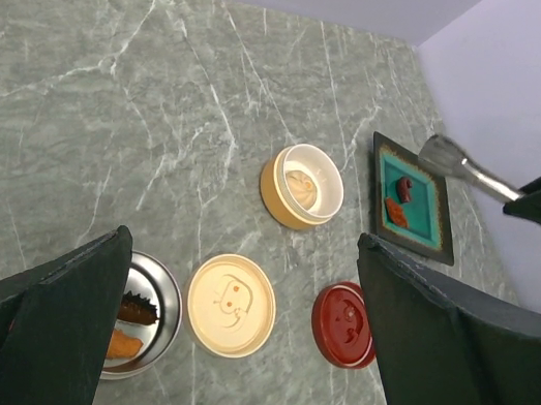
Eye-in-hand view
Q: What's the distance to the table at [85, 97] from the camera position? Reply in plain English.
A: The table at [85, 97] sits about 46.0 centimetres away.
Q: What's the distance from my viewpoint to point [391, 216]? Reply in plain English.
A: Close to 70.2 centimetres.
Q: What's the range from the camera to point [514, 263]? Reply in plain English.
A: Around 94.9 centimetres.
Q: what depth is point [81, 255] at
Reply in plain English.
A: About 11.5 centimetres.
Q: Along the viewing direction, how far away is point [227, 276]? Reply in plain English.
A: About 48.9 centimetres from the camera.
Q: I need to know: is point [12, 369] nearer the camera than point [250, 84] is? Answer yes or no.
A: Yes
Q: How much distance separates the camera from point [323, 180]? Reply in plain English.
A: 60.1 centimetres from the camera.
